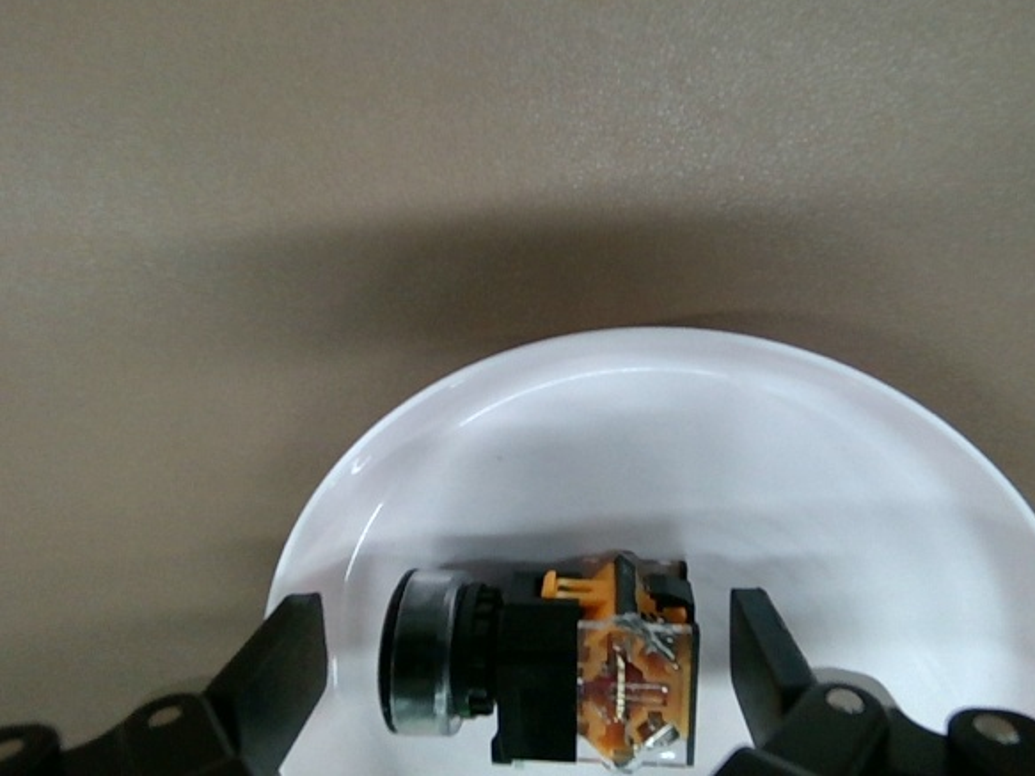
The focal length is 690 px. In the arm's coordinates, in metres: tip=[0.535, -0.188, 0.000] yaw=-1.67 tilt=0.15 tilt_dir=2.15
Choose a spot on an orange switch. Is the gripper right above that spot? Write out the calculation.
Orange switch: at (542, 665)
Where the gripper would land: (526, 602)
Offset right in the picture ≈ 0.007 m
Offset up in the picture ≈ 0.000 m
Picture right, in the arm's axes = (cos(yaw), sin(yaw)) = (cos(-1.67), sin(-1.67)) = (-0.099, -0.995)
Picture up, in the arm's axes = (-sin(yaw), cos(yaw)) = (0.995, -0.099)
Move = offset right × picture right + offset up × picture up = 0.007 × (-0.099, -0.995) + 0.000 × (0.995, -0.099) = (-0.001, -0.007) m
New position = tip + move = (0.535, -0.188) + (-0.001, -0.007) = (0.534, -0.195) m
Distance to move = √((-0.001)² + (-0.007)²) = 0.007 m
Lined up (within 0.02 m)? 0.007 < 0.02, so yes
